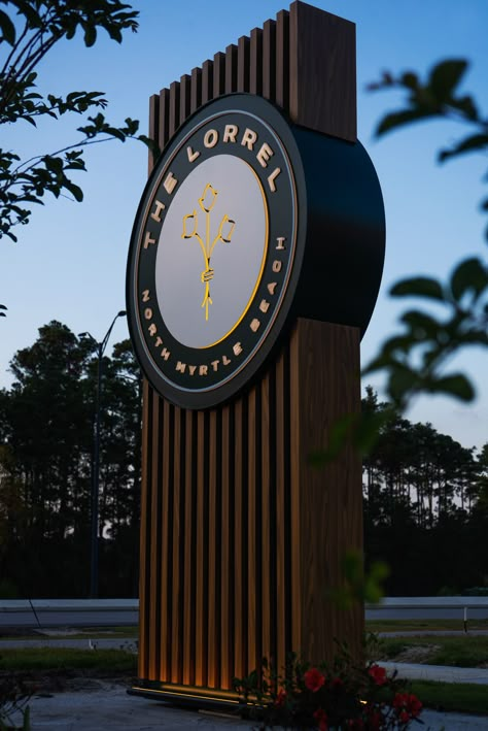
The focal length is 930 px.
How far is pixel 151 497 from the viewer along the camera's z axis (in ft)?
26.4

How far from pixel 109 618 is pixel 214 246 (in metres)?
15.9

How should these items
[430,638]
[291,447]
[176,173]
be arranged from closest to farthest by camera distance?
[291,447]
[176,173]
[430,638]

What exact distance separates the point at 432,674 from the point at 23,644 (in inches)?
267

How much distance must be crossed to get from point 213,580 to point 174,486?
0.98 metres

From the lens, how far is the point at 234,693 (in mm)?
6703

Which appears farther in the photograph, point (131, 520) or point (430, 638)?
point (131, 520)

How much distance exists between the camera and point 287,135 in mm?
6805

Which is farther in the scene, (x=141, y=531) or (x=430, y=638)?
(x=430, y=638)

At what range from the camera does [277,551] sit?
257 inches

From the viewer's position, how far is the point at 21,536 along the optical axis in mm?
37156

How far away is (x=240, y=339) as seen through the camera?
23.1 ft

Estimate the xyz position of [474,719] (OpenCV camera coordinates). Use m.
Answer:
(1.77, 2.72, 7.15)

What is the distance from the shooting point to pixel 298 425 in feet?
21.3

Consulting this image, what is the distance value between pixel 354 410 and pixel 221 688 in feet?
7.52

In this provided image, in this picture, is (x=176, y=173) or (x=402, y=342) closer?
(x=402, y=342)

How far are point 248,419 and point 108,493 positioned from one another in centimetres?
3882

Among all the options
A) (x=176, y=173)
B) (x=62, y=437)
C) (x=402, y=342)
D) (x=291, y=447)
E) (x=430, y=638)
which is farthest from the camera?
(x=62, y=437)

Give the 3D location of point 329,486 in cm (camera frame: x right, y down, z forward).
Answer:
(60, 85, 652)

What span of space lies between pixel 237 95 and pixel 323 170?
1.26m

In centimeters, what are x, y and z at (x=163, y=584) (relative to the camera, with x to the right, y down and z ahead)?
(-67, 181, 770)

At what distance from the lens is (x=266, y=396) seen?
6883mm

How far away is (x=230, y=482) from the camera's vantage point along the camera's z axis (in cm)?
715
